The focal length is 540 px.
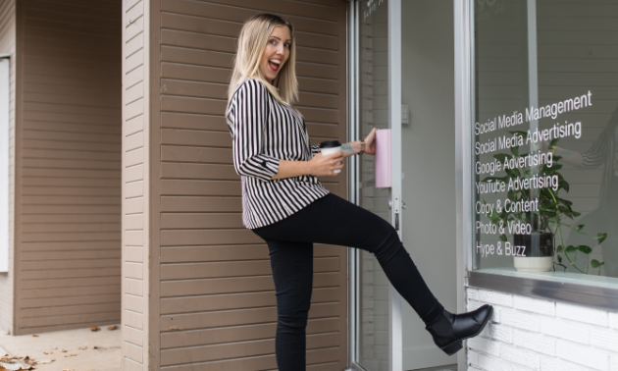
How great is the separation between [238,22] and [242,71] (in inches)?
35.1

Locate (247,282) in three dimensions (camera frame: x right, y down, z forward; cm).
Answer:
(-32, 50, 278)

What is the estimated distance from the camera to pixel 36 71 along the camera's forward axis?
14.5 ft

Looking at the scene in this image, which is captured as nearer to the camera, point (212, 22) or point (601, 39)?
point (601, 39)

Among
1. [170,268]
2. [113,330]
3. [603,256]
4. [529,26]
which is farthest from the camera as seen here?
[113,330]

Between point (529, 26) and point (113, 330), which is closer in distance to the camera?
point (529, 26)

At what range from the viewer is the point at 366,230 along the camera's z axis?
1.88 meters

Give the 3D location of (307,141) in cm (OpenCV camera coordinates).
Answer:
(-1, -17, 213)

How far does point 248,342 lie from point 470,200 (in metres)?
1.35

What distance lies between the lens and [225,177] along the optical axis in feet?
9.01

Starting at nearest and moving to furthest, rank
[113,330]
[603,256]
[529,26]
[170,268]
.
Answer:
[603,256]
[529,26]
[170,268]
[113,330]

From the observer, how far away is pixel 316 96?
9.73 ft

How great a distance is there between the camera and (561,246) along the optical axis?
173cm

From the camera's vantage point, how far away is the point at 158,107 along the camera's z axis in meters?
2.60

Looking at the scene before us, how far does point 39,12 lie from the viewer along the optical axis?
14.6 feet

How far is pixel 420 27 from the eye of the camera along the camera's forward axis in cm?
313

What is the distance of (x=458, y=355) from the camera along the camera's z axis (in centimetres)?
213

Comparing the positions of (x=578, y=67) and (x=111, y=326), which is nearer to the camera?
(x=578, y=67)

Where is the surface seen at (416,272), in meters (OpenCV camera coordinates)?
(0.37, 0.30, 1.87)

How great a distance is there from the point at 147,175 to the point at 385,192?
3.71 feet

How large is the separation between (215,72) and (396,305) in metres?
1.45

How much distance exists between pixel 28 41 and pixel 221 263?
294 centimetres

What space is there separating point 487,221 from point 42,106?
3.80 meters
